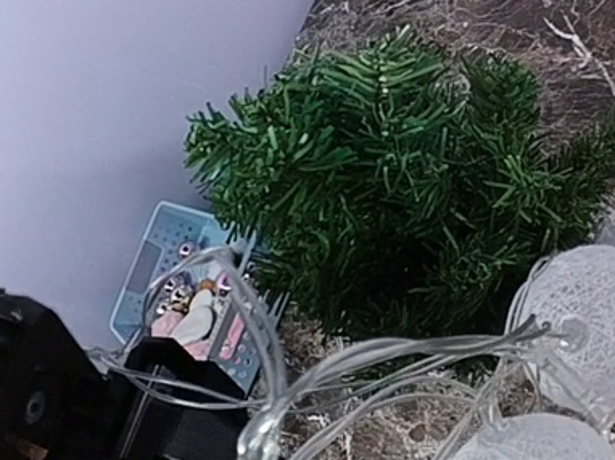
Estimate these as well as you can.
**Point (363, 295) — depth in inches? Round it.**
Roughly 9 inches.

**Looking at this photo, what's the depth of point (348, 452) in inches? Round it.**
The depth is 19 inches.

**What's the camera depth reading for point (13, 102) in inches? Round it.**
It's roughly 27 inches from the lens.

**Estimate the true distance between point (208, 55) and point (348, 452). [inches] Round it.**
The distance is about 25 inches.

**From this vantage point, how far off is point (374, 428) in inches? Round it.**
I'd estimate 19 inches.

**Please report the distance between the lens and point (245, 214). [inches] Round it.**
The depth is 9 inches.

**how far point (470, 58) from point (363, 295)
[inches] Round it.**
Somewhere around 16 inches.

